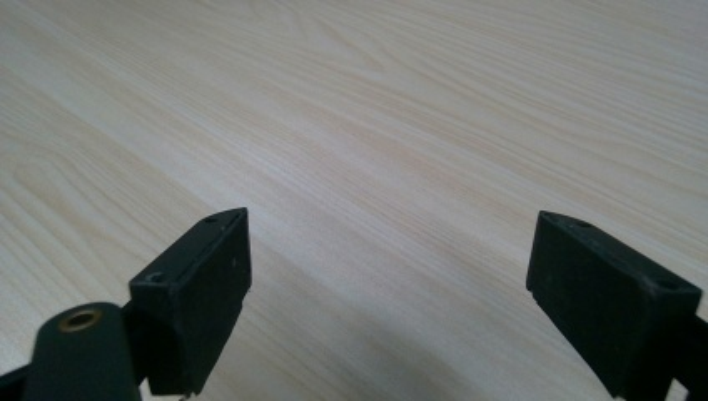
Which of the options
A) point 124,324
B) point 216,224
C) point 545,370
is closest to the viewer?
point 124,324

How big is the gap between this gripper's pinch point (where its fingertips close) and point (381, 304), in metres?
0.044

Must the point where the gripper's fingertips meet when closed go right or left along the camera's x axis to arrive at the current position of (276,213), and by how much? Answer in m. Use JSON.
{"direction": "left", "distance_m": 0.043}

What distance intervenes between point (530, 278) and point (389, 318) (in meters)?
0.057

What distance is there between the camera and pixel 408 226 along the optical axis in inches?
6.35

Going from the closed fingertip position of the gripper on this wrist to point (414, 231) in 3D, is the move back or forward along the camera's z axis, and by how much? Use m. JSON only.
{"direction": "forward", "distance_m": 0.048}

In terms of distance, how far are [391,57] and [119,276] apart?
190mm

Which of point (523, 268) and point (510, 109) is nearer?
point (523, 268)

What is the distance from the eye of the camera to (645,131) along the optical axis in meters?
0.210

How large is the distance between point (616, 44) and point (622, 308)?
0.274m

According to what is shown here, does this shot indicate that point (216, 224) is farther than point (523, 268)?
No

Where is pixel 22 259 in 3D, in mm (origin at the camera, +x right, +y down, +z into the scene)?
(-129, 23, 141)

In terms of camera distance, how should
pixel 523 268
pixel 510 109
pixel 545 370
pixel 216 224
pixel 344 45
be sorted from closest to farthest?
1. pixel 216 224
2. pixel 545 370
3. pixel 523 268
4. pixel 510 109
5. pixel 344 45

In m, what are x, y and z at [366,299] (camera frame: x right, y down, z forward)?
(0.005, 0.039, 0.141)

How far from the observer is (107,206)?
157 mm

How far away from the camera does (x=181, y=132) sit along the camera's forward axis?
0.601 feet

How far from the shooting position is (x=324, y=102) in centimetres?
20.3

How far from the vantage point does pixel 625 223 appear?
171 mm

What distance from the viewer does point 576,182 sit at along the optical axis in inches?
7.21

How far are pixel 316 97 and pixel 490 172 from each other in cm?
10.2

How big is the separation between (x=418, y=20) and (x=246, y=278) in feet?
0.764

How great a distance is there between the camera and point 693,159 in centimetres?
19.9

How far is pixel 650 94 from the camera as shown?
9.05 inches

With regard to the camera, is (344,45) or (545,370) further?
(344,45)

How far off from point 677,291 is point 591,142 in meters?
0.167

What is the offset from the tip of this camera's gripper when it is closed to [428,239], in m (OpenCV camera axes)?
(0.024, 0.011, 0.046)

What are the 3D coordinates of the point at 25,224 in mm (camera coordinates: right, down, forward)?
(-136, 10, 149)
